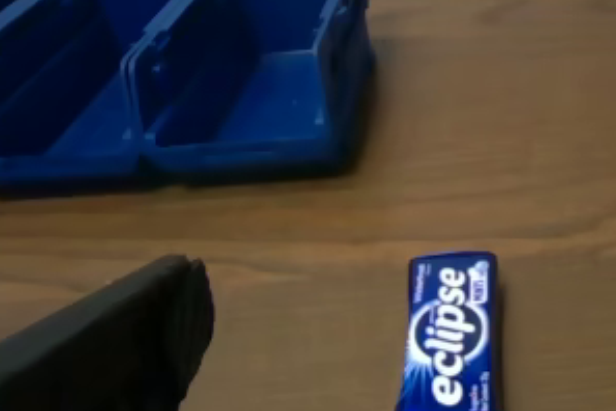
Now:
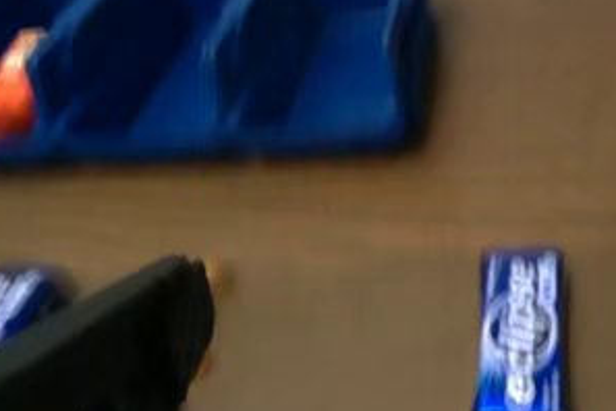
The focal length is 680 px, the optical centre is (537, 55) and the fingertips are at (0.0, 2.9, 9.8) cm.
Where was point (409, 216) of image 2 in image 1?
[338, 234]
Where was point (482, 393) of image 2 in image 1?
[406, 395]
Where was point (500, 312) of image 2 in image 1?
[427, 315]
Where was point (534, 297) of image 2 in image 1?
[463, 300]
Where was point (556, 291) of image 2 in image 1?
[488, 293]
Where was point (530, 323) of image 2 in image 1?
[458, 324]
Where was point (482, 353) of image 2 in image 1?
[407, 357]
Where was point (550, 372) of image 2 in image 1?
[479, 373]
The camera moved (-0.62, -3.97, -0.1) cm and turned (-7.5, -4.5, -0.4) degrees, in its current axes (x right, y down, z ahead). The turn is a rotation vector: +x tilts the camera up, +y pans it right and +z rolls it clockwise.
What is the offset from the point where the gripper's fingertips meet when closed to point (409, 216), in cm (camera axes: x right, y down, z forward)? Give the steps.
In image 1: (338, 234)
Lens distortion: small
Without the rotation = (338, 234) rotated by (7.5, 4.5, 0.4) degrees = (398, 138)
Parallax in y = 138 − 216 = -78 px
Pixels from centre = 138 − 55 = 83 px
Depth = (focal length × move down − pixels from centre × move ahead) / parallax = (680 × (-3.97) − 83 × (-0.1)) / (-78) = (-2699.6 − (-8.3)) / (-78) = -2691.3 / (-78) = 34.5 cm
Right of the camera = (x − centre x) × depth / focal length = (409 − 537) × 34.5 / 680 = -6.5 cm
Down from the camera = (y − centre y) × depth / focal length = (216 − 55) × 34.5 / 680 = 8.2 cm
Offset = (right, down, depth) − fingertips = (-6.5, 8.2, 34.5) − (0.0, 2.9, 9.8) = (-6.5, 5.3, 24.7) cm
Between the fingers? no
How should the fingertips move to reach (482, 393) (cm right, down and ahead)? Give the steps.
In image 1: (406, 395)
Lens distortion: small
Without the rotation = (406, 395) rotated by (7.5, 4.5, 0.4) degrees = (464, 286)
Parallax in y = 286 − 393 = -107 px
Pixels from centre = 286 − 55 = 231 px
Depth = (focal length × move down − pixels from centre × move ahead) / parallax = (680 × (-3.97) − 231 × (-0.1)) / (-107) = (-2699.6 − (-23.1)) / (-107) = -2676.5 / (-107) = 25.0 cm
Right of the camera = (x − centre x) × depth / focal length = (482 − 537) × 25.0 / 680 = -2.0 cm
Down from the camera = (y − centre y) × depth / focal length = (393 − 55) × 25.0 / 680 = 12.4 cm
Offset = (right, down, depth) − fingertips = (-2.0, 12.4, 25.0) − (0.0, 2.9, 9.8) = (-2.0, 9.5, 15.2) cm
Between the fingers? no
